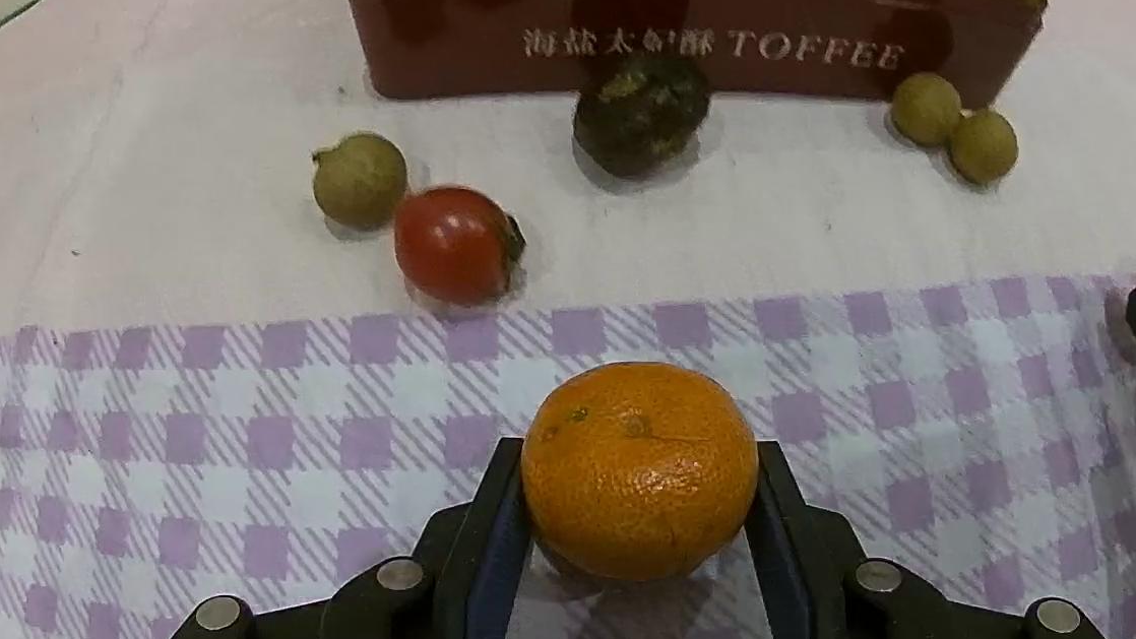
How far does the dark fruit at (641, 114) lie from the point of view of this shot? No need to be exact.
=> about 15 cm
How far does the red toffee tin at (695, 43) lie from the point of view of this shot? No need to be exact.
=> about 18 cm
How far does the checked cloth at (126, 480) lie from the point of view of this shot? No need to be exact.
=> about 12 cm
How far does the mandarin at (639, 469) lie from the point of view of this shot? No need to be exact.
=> about 10 cm
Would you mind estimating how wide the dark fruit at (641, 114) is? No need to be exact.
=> about 4 cm
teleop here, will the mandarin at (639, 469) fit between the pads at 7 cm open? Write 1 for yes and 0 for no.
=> 1
